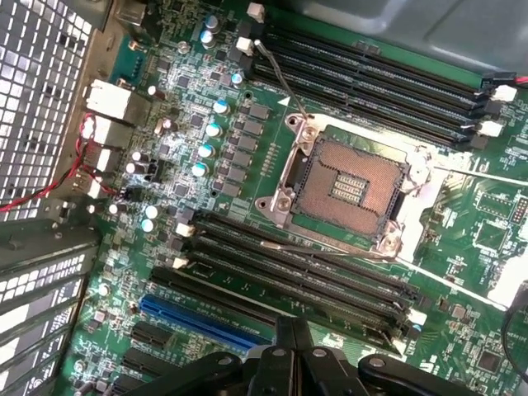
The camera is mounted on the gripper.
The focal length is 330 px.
<question>width of the bare processor socket, in mm? Leave out the unit.</question>
<answer>87</answer>
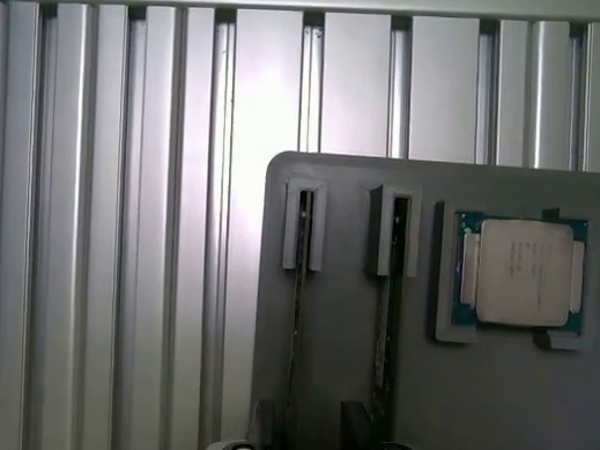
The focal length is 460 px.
<question>width of the square processor chip, in mm? Leave out the unit.</question>
<answer>38</answer>
